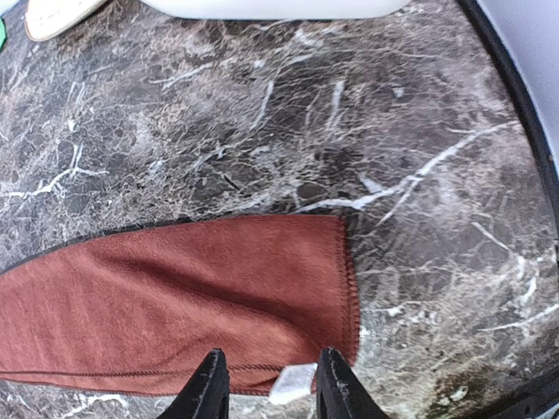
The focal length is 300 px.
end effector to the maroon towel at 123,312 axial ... 4 inches
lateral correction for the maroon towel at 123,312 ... Left
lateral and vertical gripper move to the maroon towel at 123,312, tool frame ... Left 5 inches, then down 4 inches
